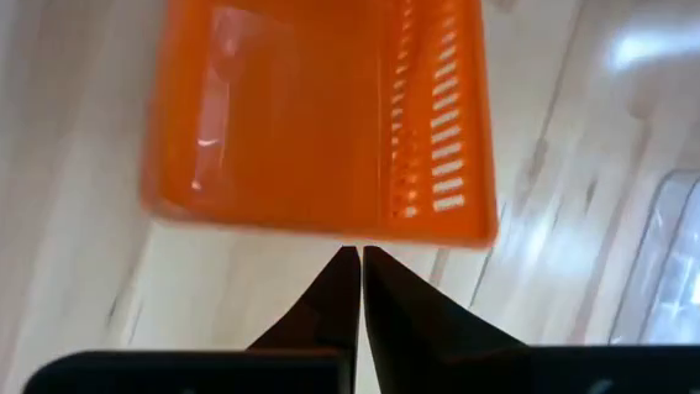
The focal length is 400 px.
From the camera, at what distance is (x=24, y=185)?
0.175 meters

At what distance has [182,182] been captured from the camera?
197 millimetres

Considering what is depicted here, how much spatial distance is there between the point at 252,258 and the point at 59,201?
98mm

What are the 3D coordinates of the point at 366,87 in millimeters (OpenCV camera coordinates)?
(9, -62, 230)

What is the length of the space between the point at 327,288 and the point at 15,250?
181 millimetres

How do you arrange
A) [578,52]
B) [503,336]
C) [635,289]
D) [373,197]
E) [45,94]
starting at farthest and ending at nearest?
[635,289]
[578,52]
[373,197]
[45,94]
[503,336]

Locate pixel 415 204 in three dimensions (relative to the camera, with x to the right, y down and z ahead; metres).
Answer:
(0.032, 0.004, 0.201)

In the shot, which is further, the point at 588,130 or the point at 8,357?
the point at 588,130

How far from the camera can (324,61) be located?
220mm

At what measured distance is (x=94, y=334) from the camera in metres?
0.197

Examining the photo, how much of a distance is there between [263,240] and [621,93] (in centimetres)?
29.9

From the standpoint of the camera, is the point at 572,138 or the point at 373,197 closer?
the point at 373,197

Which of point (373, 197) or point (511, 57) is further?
point (511, 57)

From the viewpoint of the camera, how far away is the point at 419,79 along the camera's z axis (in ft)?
0.666

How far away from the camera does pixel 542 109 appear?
0.967ft

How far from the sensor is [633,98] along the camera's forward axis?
33.2 cm

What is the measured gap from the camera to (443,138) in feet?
0.605

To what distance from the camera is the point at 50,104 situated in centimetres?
17.5

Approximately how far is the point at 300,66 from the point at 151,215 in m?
0.110

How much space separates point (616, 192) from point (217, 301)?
32.4 centimetres

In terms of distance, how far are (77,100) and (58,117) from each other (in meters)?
0.011

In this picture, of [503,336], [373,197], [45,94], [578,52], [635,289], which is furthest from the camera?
[635,289]

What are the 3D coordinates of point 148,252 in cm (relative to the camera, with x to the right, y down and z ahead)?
(-10.4, 2.9, 20.2)
